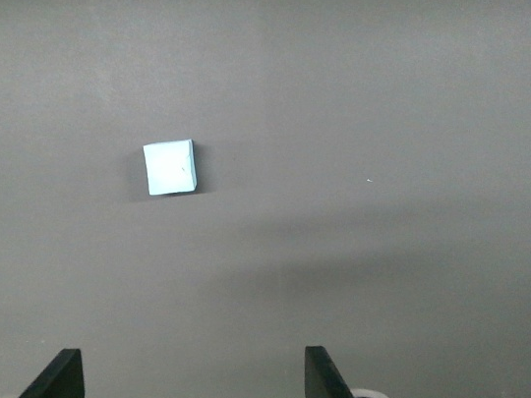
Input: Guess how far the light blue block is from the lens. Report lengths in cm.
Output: ~48.2 centimeters
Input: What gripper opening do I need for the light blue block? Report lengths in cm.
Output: ~6.0 centimeters
